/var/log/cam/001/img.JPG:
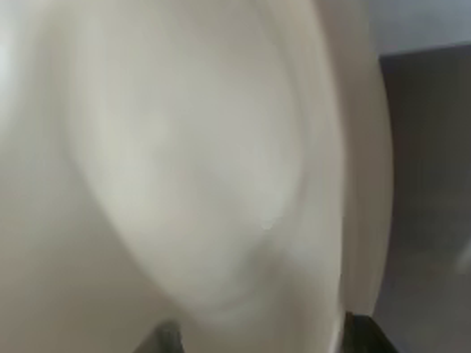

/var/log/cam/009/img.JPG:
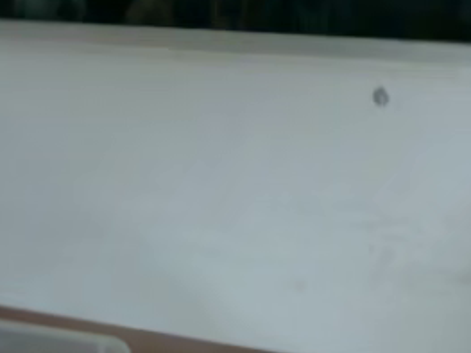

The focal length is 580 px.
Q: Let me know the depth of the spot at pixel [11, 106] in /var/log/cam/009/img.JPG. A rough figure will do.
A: ~748 millimeters
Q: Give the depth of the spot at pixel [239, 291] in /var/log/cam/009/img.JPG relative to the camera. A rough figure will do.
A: ~736 millimeters
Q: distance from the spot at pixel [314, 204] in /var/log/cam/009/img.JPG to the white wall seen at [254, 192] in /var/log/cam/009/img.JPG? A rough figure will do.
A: ~72 millimeters
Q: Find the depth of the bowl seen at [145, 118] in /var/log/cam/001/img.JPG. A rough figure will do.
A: ~203 millimeters
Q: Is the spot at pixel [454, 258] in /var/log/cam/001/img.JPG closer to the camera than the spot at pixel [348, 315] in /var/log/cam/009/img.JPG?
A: yes
